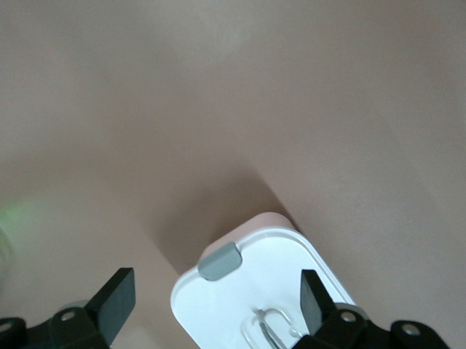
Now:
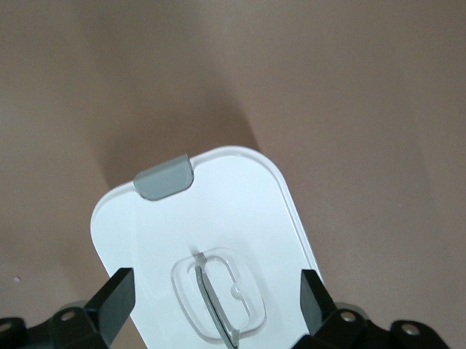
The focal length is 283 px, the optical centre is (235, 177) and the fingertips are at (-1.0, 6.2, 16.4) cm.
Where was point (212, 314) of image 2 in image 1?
out of view
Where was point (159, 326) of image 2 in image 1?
out of view
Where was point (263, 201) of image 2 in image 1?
[298, 263]
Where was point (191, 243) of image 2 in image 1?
[251, 304]
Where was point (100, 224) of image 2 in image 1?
[180, 306]
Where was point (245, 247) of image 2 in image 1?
[293, 298]
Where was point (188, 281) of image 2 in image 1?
[254, 332]
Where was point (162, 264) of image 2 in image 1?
[232, 324]
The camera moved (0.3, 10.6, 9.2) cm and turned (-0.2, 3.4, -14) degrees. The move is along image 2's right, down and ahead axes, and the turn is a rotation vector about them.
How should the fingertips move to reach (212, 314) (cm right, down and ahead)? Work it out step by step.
Same point in image 1: out of view, so can't triangulate
Depth by eye ≈ 31.5 cm
Right of the camera ≈ -2.6 cm
Down from the camera ≈ 15.4 cm
From the fingertips = (right, down, depth) − fingertips = (-2.6, 15.4, 31.5) − (-1.0, 6.2, 16.4) = (-1.6, 9.2, 15.1) cm
Would closing now pinch that exact spot? no
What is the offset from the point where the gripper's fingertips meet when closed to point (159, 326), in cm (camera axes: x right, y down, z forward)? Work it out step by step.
Same point in image 1: out of view, so can't triangulate
Depth by eye ≈ 34.7 cm
Right of the camera ≈ -9.4 cm
Down from the camera ≈ 18.5 cm
From the fingertips = (right, down, depth) − fingertips = (-9.4, 18.5, 34.7) − (-1.0, 6.2, 16.4) = (-8.4, 12.3, 18.3) cm
Would closing now pinch that exact spot? no
